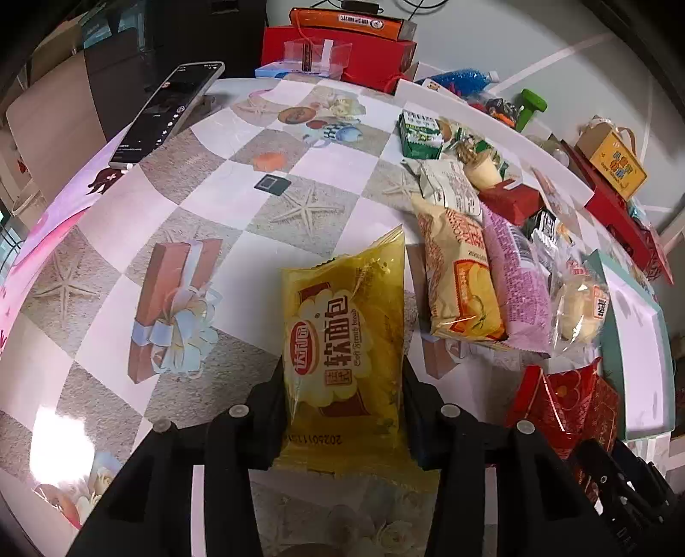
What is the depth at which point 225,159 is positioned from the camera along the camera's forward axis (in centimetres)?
19.1

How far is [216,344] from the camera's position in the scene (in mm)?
127

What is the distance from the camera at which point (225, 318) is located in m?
0.134

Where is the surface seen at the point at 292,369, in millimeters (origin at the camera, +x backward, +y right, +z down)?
(-90, -17, 27)

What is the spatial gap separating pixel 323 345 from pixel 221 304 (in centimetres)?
7.9

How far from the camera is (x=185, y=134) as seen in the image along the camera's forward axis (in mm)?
166

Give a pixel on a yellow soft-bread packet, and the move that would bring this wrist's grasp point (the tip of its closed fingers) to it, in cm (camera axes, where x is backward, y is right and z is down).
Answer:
(347, 334), offset (4.3, 0.2, -2.1)

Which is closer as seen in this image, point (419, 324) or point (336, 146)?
point (419, 324)

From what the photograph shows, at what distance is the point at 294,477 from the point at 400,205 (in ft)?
0.633

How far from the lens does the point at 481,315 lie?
117 millimetres

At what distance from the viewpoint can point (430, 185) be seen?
195 millimetres

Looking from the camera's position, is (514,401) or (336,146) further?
(336,146)

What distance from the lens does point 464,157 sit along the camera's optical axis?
0.806 ft

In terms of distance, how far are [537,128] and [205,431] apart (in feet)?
2.697

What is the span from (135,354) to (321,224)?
144 millimetres

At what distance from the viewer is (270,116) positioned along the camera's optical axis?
0.773 ft

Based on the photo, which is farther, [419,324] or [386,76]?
[386,76]

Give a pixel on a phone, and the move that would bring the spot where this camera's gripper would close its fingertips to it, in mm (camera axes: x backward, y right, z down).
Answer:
(167, 116), offset (-47, -177, -216)

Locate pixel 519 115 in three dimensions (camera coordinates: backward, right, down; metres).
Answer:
(-0.409, 0.425, -0.429)
